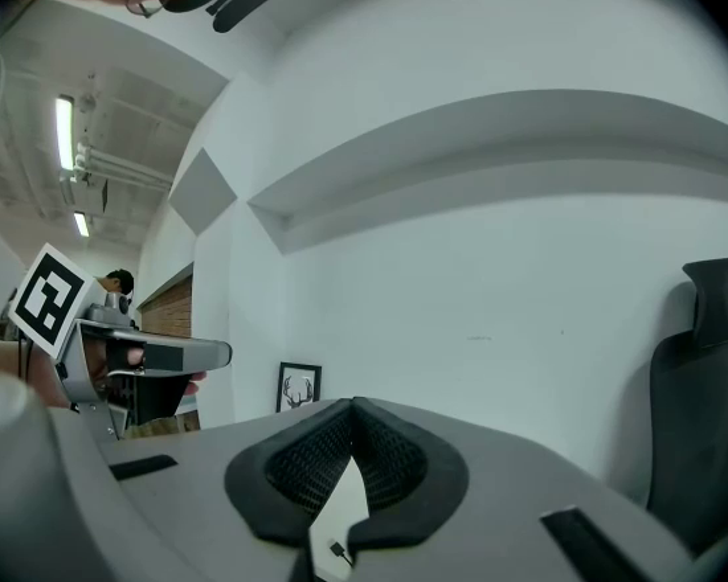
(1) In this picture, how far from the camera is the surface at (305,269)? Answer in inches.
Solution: 24.5in
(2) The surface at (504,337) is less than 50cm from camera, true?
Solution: yes
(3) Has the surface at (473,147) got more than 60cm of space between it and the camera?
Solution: no
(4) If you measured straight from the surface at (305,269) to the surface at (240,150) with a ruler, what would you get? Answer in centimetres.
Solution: 48.8cm
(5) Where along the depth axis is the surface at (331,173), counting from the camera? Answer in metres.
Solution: 0.493m
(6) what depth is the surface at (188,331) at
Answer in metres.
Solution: 1.180m
